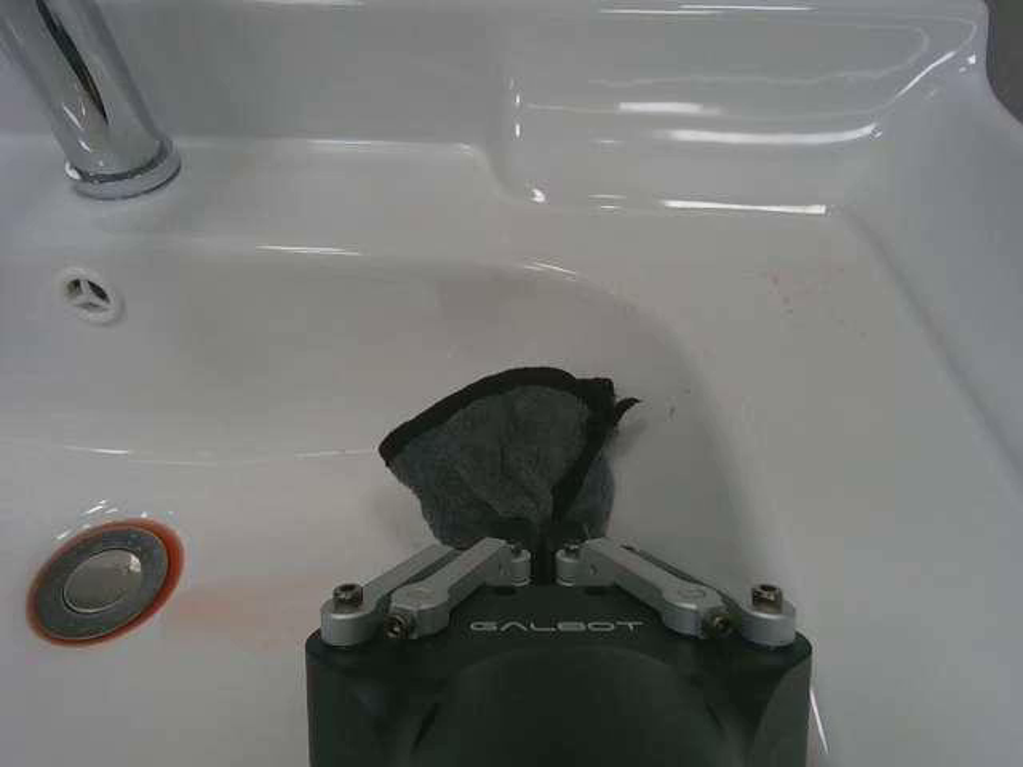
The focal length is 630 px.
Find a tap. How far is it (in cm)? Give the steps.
Location: (58, 40)
Endpoints: (46, 111), (127, 68)
Apparent size = √((127 - 46)² + (111 - 68)²) = 92 px
Actual size ≈ 3.9 cm
Distance = focal length · actual size / apparent size = 630 · 3.9 / 92 = 26.7 cm
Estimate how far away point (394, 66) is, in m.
0.309
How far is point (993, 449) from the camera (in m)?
0.219
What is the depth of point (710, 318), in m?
0.263
